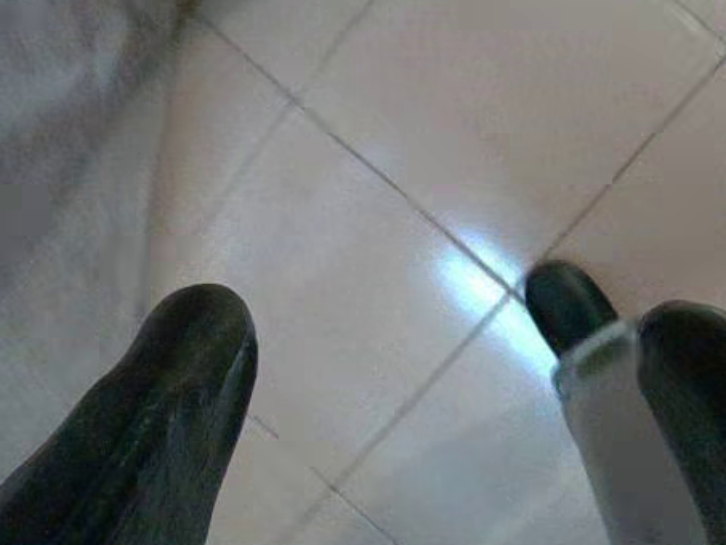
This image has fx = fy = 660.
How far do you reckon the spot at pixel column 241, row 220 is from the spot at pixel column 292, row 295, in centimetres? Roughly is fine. 10 cm
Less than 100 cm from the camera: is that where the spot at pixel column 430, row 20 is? Yep
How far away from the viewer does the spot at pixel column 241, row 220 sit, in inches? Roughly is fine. 27 in
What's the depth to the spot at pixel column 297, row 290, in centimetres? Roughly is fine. 69 cm
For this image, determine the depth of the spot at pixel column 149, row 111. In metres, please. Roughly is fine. 0.66 m
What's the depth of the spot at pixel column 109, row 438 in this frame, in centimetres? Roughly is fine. 7 cm
